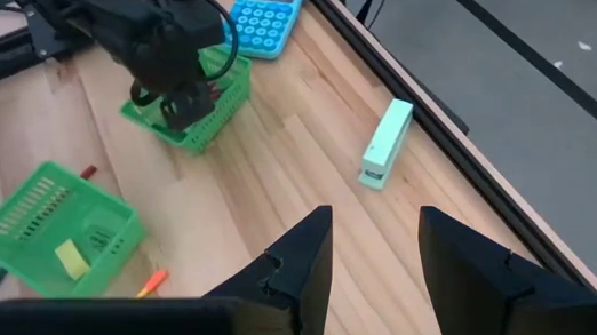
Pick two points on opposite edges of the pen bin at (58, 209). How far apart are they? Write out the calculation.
Real size ~ 15.5 cm
Edges: (10, 197), (117, 273)
Size in the image = sqrt((117 - 10)**2 + (273 - 197)**2) = 131 px
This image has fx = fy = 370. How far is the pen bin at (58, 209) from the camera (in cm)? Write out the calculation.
Distance = focal length * real size / size in the image = 370 * 15.5 / 131 = 43.8 cm
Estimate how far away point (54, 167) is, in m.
0.447
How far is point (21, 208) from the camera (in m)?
0.441
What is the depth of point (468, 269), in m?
0.073
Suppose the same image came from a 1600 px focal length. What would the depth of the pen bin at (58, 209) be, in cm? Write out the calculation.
Distance = focal length * real size / size in the image = 1600 * 15.5 / 131 = 189.3 cm
